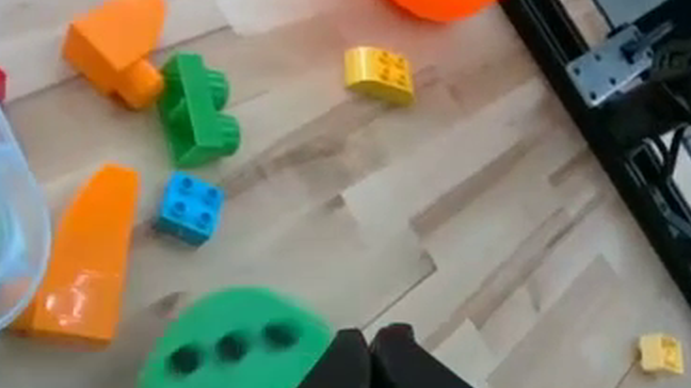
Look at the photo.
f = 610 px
Input: Explaining to a person looking back at the camera: is the green die located at (238, 351) on their left or right relative to the yellow block located at (377, 68)?
Output: right
Input: Numbering the items starting from the image's left edge, which gets number 1, the green die located at (238, 351) or the yellow block located at (377, 68)?
Output: the green die
Input: With equal real widths, which would appear narrower in the image: the green die located at (238, 351) or the yellow block located at (377, 68)?
Output: the yellow block
